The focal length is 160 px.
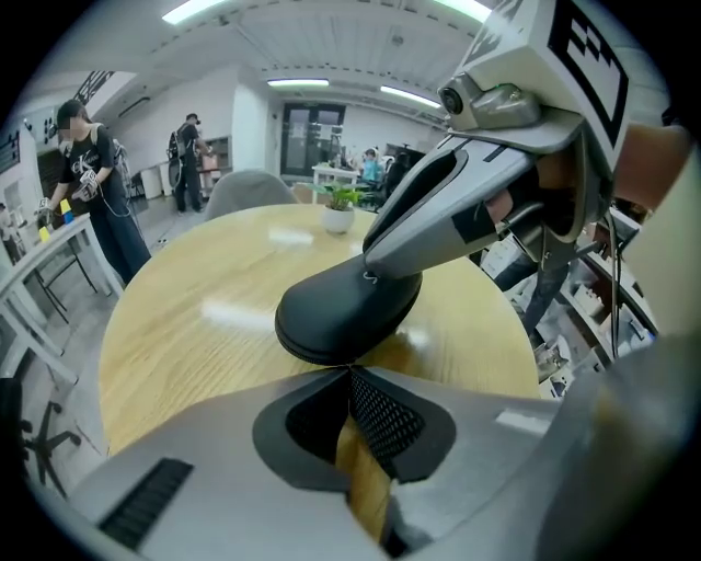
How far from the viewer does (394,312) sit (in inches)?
4.23

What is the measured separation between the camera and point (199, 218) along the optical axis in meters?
2.038

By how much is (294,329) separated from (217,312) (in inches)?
3.85

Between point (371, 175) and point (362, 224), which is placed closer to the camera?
point (362, 224)

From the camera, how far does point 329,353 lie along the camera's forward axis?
0.087 metres

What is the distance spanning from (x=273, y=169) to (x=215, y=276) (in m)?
5.807

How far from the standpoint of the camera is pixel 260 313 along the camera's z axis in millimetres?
139

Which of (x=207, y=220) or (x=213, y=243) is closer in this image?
(x=213, y=243)

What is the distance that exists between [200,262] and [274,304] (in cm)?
13.8

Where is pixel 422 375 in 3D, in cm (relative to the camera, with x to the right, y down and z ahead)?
(5.9, 7.4, 11.6)

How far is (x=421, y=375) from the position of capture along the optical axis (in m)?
0.116

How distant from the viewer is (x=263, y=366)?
10.5 cm

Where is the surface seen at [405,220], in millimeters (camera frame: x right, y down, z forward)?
(30, -33, 81)

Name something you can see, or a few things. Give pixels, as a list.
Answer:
- glasses case (338, 311)
- desk (187, 330)

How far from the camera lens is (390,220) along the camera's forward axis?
0.362ft

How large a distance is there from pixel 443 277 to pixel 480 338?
0.112 m

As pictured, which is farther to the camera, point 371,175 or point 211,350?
point 371,175

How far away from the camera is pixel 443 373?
0.119 meters
